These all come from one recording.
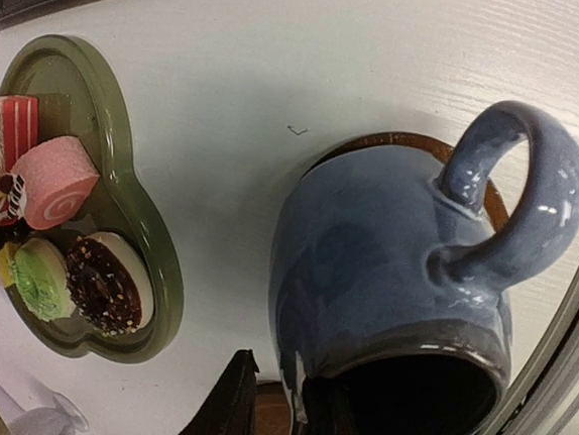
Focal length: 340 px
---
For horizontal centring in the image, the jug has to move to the left.
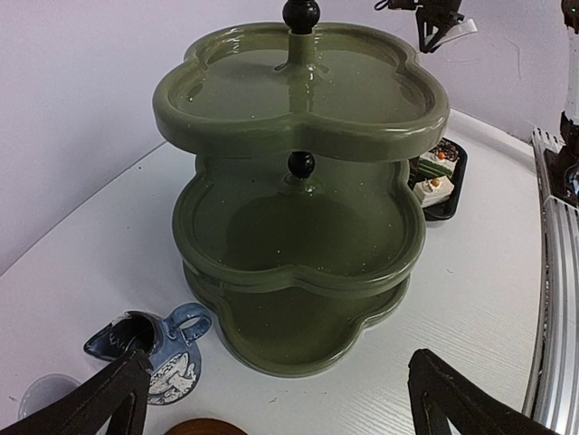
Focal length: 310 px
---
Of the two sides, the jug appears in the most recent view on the left.
